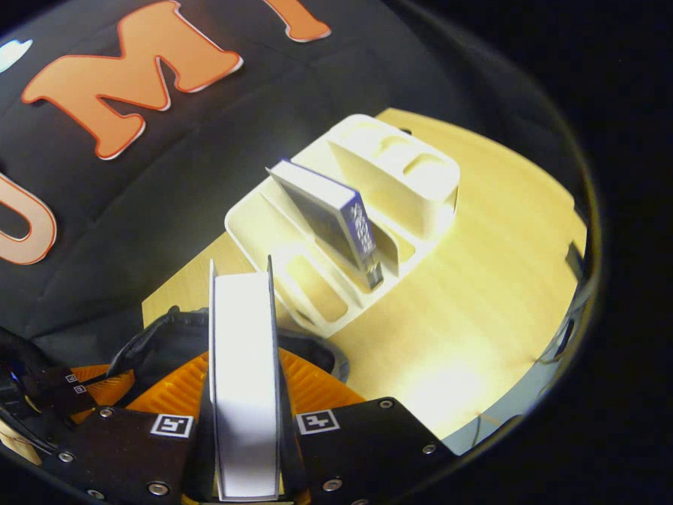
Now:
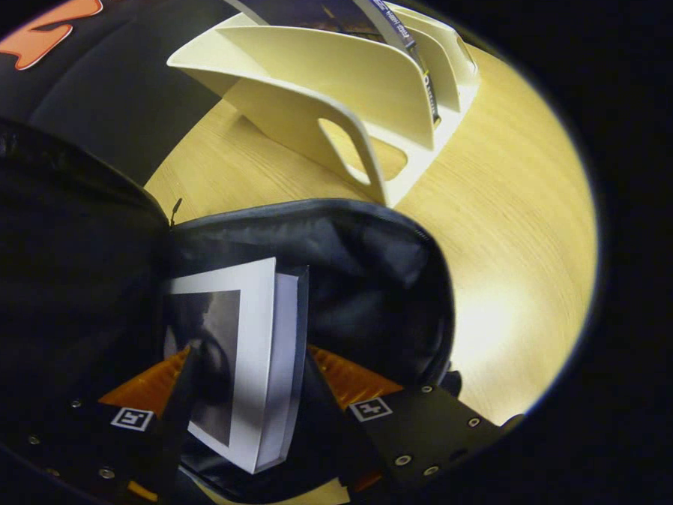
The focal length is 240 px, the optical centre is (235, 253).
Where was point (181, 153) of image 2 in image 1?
[216, 246]
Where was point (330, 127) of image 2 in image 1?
[316, 272]
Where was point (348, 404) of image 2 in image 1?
on the gripper
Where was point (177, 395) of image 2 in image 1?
on the gripper
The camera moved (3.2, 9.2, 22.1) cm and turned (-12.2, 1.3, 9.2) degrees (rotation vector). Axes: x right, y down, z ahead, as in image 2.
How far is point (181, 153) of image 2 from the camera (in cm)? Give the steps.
Match in image 1: (216, 246)
Lens distortion: too large to triangulate
Estimated depth ≈ 49.6 cm
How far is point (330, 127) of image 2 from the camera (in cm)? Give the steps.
Match in image 1: (316, 272)
Lens distortion: too large to triangulate
Estimated depth ≈ 23.8 cm
